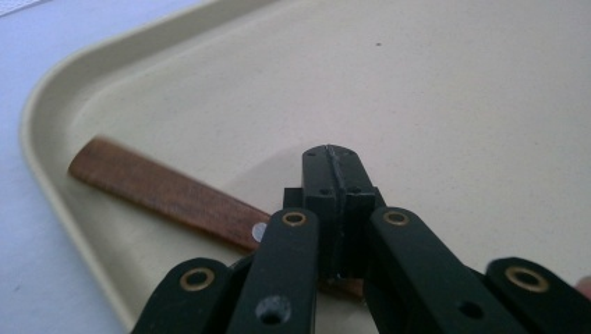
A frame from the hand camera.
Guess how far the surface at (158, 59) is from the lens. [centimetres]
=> ~12.3 centimetres
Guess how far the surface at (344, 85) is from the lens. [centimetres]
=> ~13.7 centimetres
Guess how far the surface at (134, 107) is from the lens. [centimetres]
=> ~11.5 centimetres
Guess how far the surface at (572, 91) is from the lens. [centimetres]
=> ~16.3 centimetres
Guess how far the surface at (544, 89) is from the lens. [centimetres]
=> ~16.0 centimetres
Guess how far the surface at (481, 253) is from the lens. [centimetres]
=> ~11.7 centimetres
